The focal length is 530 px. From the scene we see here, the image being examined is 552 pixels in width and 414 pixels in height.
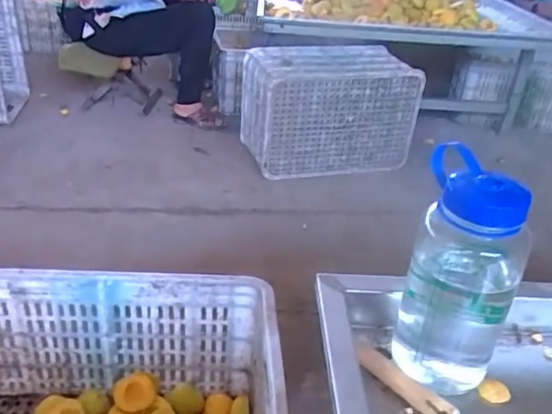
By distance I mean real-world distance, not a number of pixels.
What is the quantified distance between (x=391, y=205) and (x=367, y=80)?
1.226 ft

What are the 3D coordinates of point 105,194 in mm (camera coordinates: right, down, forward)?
(-490, -37, 1517)

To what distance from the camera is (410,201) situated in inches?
61.94

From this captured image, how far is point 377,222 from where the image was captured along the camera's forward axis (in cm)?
154.0

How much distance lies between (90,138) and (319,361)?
1.219 m

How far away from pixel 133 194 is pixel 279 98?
20.13 inches

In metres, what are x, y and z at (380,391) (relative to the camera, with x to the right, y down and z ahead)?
(0.099, 0.176, 0.513)

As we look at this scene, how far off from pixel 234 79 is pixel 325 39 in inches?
17.56

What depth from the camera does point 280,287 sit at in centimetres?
124.4

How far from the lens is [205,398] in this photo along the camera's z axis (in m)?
0.934

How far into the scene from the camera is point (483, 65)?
6.817 ft

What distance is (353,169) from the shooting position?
1.757m

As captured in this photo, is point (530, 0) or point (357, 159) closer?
point (357, 159)

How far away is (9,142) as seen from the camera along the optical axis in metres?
1.769

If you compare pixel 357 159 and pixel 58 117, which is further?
pixel 58 117

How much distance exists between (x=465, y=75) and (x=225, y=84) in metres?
0.928

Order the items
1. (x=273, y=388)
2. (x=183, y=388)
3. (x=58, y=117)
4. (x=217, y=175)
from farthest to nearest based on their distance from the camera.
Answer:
(x=58, y=117)
(x=217, y=175)
(x=183, y=388)
(x=273, y=388)

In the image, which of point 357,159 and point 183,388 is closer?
point 183,388

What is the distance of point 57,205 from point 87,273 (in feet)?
2.342

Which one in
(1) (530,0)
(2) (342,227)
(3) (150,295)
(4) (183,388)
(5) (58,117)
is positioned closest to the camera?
(3) (150,295)

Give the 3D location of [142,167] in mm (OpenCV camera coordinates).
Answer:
(-424, -126, 1675)

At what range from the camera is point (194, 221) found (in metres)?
1.498

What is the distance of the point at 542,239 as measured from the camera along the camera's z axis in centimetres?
190.7
